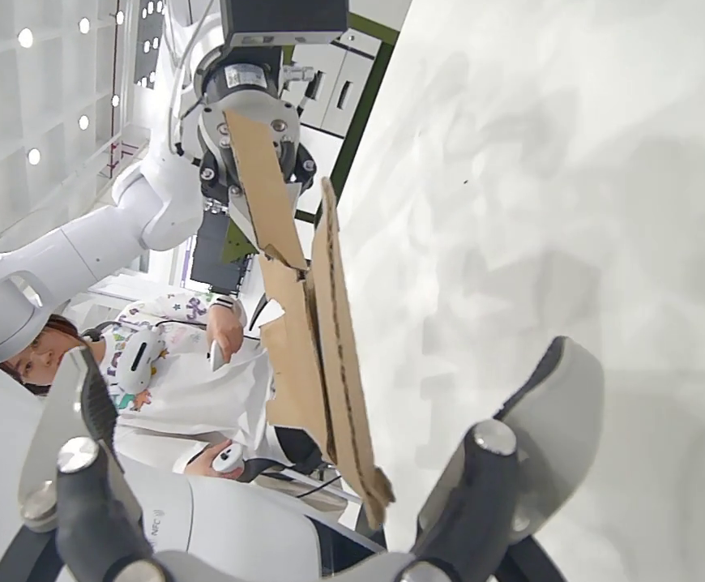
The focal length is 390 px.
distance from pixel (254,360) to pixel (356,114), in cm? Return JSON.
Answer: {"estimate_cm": 75.9}
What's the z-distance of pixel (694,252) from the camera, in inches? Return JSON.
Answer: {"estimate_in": 6.5}
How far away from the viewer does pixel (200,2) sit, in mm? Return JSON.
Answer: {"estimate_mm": 294}
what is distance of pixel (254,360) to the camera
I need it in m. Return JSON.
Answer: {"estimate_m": 0.942}
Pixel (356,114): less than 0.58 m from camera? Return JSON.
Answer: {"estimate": false}
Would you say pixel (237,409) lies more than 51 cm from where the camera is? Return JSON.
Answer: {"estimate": true}
